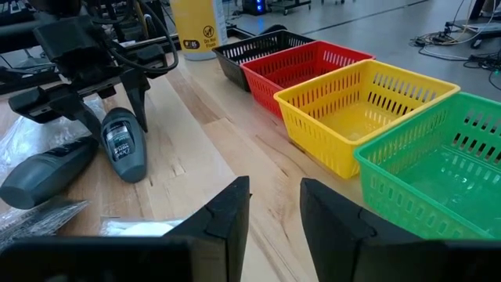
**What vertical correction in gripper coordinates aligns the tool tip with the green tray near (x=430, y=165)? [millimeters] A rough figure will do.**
down by 53

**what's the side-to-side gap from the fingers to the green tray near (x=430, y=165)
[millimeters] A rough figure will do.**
right by 166

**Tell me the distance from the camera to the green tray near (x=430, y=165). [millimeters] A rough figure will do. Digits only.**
249

